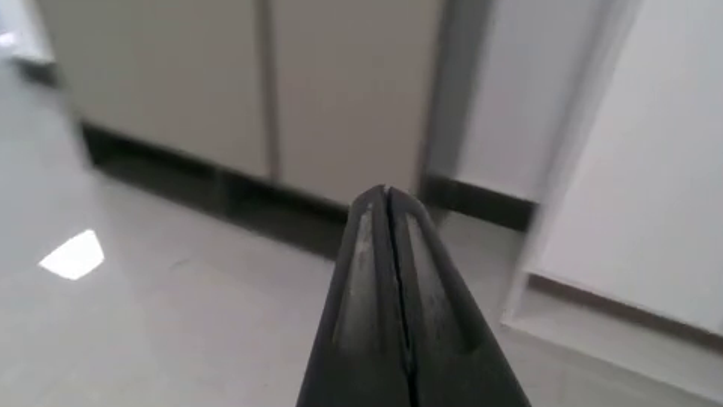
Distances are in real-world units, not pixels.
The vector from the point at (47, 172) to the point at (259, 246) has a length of 54.6 cm.
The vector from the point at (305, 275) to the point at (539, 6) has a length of 61.7 cm.
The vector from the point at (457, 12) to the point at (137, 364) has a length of 70.1 cm.
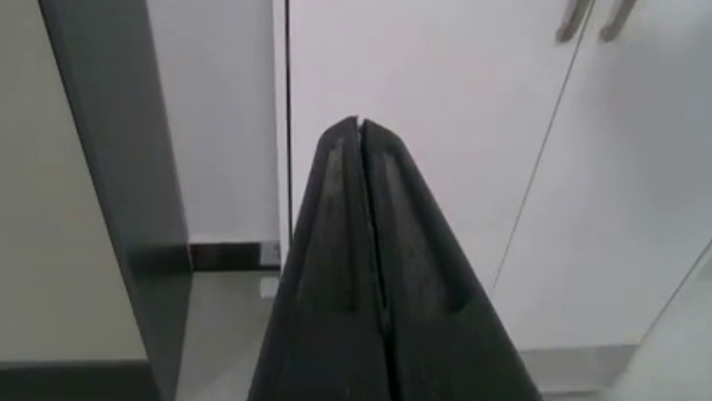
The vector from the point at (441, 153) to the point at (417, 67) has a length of 11.2 cm.
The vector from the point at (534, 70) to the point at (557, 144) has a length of 10.5 cm.
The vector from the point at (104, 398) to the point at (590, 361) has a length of 81.5 cm.
